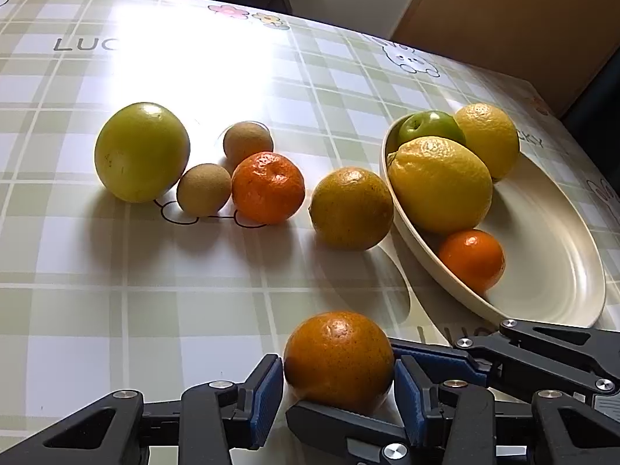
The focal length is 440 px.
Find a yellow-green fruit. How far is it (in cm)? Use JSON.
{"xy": [142, 146], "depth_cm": 17.6}
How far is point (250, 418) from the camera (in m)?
0.10
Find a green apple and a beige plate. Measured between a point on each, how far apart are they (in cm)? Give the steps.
Green apple: at (424, 122), depth ≈ 27.9 cm
Beige plate: at (553, 277), depth ≈ 29.9 cm
Gap across the image ≈ 14.8 cm
Depth gap = 29.9 - 27.9 = 2.0 cm
Straight-line distance = √(gap across the image² + depth gap²) = √(14.8² + 2.0²) = 14.9 cm
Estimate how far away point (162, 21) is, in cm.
31.5
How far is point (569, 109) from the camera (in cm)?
64.7
